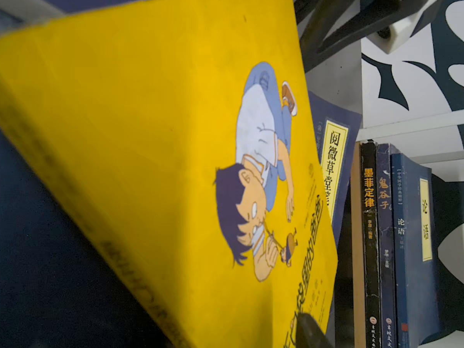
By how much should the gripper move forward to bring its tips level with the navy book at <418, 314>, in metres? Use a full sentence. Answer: To be level with the navy book at <418, 314>, the gripper must still advance 0.115 m.
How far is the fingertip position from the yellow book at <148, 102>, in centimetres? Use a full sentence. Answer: The distance from the fingertips to the yellow book at <148, 102> is 7.8 cm.
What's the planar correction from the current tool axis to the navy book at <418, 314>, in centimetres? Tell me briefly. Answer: Move the gripper 18.2 cm right and 14.9 cm down.
